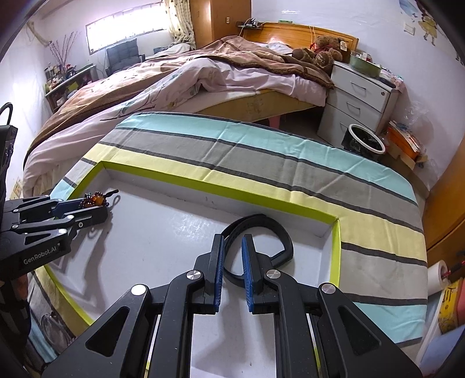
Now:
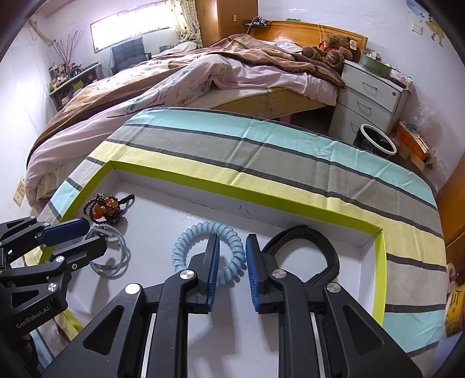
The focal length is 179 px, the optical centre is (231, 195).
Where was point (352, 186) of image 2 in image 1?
[318, 181]
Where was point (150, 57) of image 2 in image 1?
[144, 59]
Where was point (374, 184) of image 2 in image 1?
[343, 179]
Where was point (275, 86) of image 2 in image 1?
[262, 88]
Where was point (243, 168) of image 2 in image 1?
[214, 166]
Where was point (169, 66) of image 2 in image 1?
[161, 69]
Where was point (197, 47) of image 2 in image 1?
[190, 49]
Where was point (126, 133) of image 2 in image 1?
[116, 136]
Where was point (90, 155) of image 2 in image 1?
[84, 157]
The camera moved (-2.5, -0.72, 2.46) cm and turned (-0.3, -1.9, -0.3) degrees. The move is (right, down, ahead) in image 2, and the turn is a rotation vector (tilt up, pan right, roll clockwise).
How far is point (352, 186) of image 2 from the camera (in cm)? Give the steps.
Same point in image 1: (318, 181)
Lens distortion: too large to triangulate
Depth ≈ 17.0 cm
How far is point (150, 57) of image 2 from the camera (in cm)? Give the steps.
Same point in image 1: (144, 59)
Lens distortion: too large to triangulate
Depth ≈ 160.7 cm
